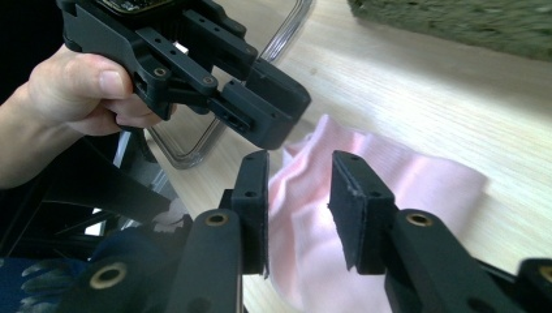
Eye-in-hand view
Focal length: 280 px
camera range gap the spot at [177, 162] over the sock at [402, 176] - 12 cm
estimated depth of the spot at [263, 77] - 16 cm
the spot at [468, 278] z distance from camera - 5 cm
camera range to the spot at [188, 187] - 25 cm
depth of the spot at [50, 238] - 119 cm
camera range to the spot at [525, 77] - 13 cm
